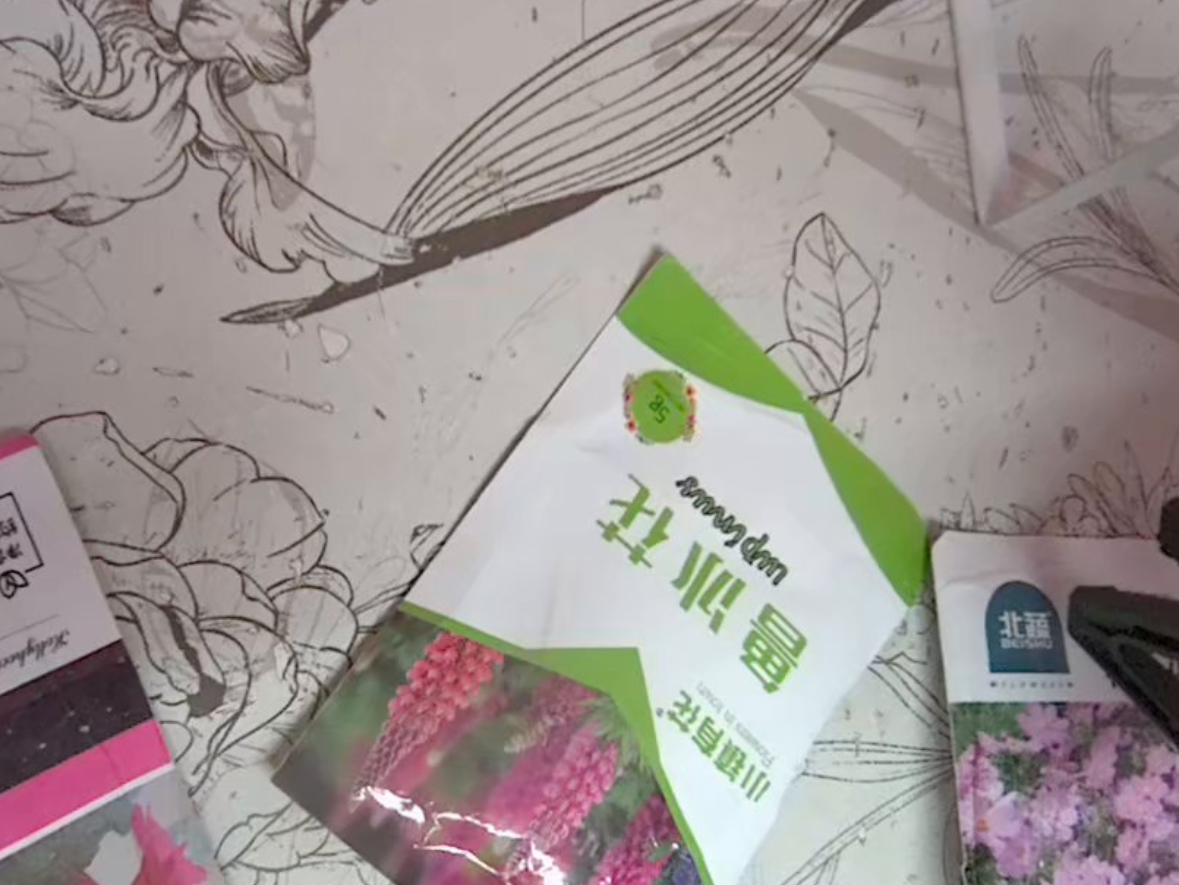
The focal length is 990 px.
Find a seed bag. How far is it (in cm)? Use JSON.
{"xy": [557, 740], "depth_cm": 22.5}
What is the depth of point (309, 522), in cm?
21.8
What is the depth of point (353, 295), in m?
0.223
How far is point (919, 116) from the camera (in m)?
0.268
